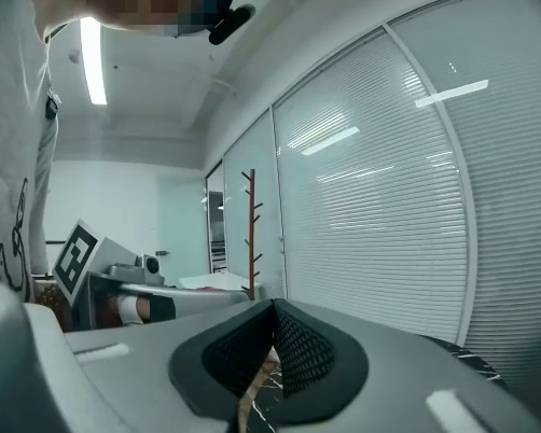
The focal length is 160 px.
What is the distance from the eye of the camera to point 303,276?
1.087 metres

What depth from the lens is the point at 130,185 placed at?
250.8 cm

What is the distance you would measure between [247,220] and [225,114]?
186.2 cm

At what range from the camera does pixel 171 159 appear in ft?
9.770

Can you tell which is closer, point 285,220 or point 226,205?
point 285,220

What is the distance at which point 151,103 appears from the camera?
2400 millimetres

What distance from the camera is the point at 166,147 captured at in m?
2.932

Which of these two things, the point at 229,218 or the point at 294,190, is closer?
the point at 294,190

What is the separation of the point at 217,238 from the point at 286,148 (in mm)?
2570

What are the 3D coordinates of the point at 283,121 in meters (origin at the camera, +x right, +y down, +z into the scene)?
(0.108, -0.811, 1.273)

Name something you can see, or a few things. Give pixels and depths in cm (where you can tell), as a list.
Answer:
- orange coat rack (252,233): 123.1 cm
- marble table (476,362)

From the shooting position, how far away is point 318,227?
1004 mm

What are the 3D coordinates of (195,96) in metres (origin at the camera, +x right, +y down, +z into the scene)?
(-1.265, -2.013, 2.268)

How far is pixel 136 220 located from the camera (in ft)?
8.197

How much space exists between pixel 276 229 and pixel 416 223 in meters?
0.969

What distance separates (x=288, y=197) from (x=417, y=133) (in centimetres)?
90.0

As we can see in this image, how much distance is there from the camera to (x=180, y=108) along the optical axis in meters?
2.727

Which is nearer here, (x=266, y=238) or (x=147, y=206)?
(x=266, y=238)
